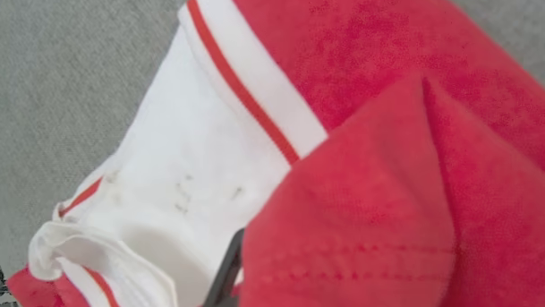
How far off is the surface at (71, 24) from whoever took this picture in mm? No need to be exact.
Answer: 204 mm
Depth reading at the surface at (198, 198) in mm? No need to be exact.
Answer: 146 mm
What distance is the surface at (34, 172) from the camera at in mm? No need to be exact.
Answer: 206 mm
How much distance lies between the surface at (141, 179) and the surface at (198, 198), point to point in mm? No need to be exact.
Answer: 26 mm
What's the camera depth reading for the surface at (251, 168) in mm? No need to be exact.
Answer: 137 mm
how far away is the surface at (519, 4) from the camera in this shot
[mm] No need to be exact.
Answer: 125 mm
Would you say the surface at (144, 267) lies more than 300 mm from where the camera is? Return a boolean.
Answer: false
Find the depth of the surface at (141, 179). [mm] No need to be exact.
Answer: 157 mm
